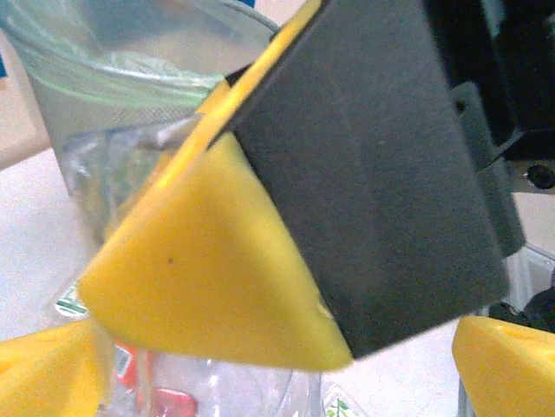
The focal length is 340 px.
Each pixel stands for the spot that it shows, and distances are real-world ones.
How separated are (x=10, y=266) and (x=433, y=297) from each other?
0.495 m

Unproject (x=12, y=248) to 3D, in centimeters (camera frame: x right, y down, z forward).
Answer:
(-32.9, 5.0, 41.9)

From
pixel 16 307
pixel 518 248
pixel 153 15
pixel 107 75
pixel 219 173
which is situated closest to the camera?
pixel 219 173

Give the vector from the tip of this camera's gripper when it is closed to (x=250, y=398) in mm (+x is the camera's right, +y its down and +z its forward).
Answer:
(-31, 169, 269)

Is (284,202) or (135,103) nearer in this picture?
(284,202)

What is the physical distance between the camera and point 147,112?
26.4 centimetres

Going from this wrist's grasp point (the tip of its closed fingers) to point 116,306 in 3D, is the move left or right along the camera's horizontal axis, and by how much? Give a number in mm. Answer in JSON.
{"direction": "left", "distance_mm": 24}

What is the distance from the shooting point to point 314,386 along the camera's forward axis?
0.387m

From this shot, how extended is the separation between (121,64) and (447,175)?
250 millimetres

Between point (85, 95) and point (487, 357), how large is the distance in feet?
0.946

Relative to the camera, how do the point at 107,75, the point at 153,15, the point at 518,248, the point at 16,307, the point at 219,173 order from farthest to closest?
the point at 153,15
the point at 16,307
the point at 107,75
the point at 518,248
the point at 219,173

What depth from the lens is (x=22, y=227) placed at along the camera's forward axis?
1.451 ft

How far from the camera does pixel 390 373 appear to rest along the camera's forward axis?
419 mm

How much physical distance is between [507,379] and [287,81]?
0.079m

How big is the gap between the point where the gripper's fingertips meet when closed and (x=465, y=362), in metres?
0.048

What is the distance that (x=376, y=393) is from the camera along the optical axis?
39.7 centimetres

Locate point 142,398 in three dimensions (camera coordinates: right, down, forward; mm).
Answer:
(-123, 173, 308)

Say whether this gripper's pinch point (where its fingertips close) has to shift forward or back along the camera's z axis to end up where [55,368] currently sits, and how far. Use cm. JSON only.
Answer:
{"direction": "back", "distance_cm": 2.2}

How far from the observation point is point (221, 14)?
0.422m

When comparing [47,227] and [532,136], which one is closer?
[532,136]

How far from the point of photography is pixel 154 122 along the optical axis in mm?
274

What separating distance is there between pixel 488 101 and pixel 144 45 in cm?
47.8

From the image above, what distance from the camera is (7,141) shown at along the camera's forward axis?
1.631 ft

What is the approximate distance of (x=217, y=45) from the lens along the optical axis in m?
0.442

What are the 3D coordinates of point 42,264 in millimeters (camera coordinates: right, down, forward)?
(-288, 69, 414)

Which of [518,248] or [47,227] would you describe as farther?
[47,227]
